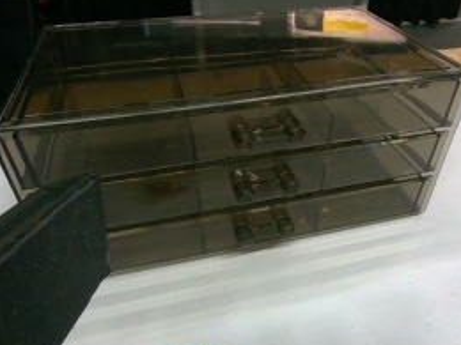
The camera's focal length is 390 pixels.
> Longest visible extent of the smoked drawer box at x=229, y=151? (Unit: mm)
Approximately 234 millimeters.
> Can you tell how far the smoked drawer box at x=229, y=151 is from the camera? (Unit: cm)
Approximately 19.3 centimeters.
